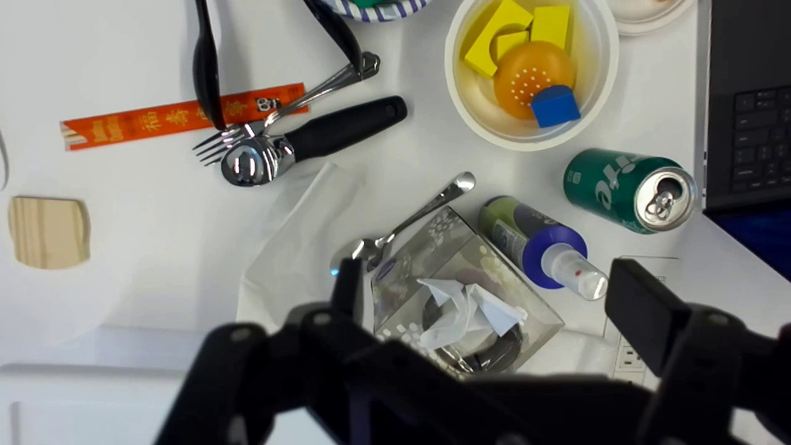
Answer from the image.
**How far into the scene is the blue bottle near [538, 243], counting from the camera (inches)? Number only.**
13.8

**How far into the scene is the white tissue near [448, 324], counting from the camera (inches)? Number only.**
13.1

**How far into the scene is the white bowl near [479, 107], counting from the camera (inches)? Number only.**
17.2

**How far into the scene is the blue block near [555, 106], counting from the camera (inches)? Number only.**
15.9

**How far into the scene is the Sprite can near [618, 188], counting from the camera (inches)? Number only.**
14.9

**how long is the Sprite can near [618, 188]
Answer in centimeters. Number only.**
12.0

